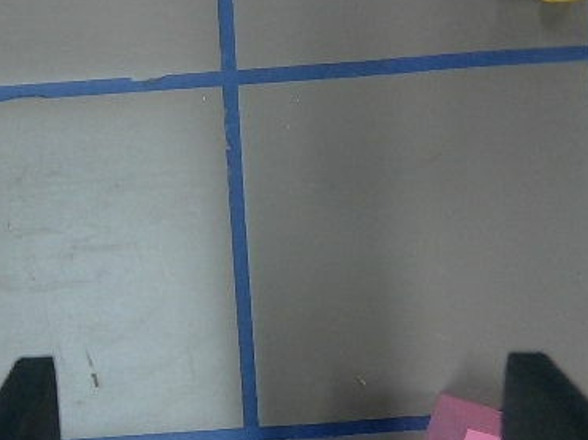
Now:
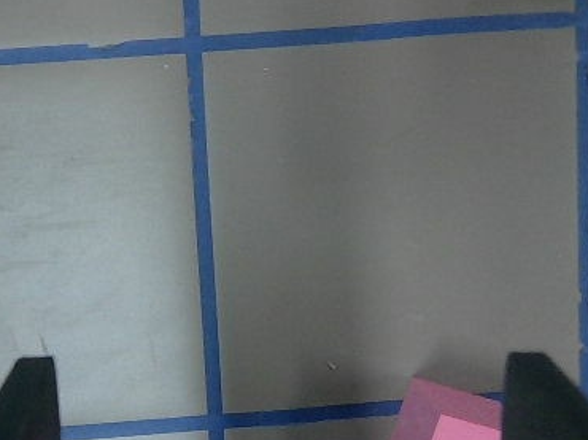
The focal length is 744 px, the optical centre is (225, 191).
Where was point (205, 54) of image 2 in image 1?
[241, 87]
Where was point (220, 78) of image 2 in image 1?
[254, 109]
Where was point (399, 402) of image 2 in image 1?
[427, 417]
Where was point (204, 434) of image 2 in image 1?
out of view
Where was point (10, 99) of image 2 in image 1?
[59, 129]
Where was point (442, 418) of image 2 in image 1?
[469, 433]
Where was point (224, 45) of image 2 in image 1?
[258, 78]
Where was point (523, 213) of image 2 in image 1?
[545, 236]
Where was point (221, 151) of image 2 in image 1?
[256, 177]
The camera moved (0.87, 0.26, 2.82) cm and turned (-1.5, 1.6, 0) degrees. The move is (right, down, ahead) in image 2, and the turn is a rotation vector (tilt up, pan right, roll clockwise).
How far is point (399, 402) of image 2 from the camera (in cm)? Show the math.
In image 1: (427, 417)
Lens distortion: small
With the camera's turn undone = (427, 417) rotated by (1.5, -1.6, 0) degrees = (403, 394)
Disparity in y = 394 - 402 = -8 px, too small to triangulate
Estimated depth ≈ 47.5 cm
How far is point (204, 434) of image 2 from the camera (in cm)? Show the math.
In image 1: out of view, so can't triangulate
Estimated depth ≈ 47.5 cm
